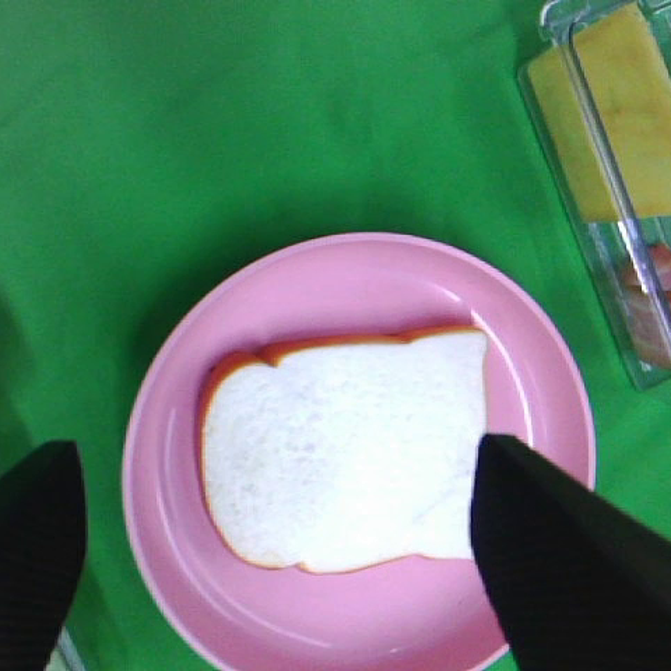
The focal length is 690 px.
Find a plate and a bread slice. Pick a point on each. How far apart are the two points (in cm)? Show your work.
Plate: at (407, 614), depth ≈ 32.8 cm
Bread slice: at (338, 441), depth ≈ 29.7 cm
Offset across the image ≈ 9.4 cm
Depth offset = 32.8 - 29.7 = 3.1 cm
Straight-line distance = sqrt(offset across the image^2 + depth offset^2) = sqrt(9.4^2 + 3.1^2) = 9.9 cm
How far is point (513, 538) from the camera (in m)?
0.10
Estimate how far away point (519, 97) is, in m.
0.33
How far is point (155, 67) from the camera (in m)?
0.30
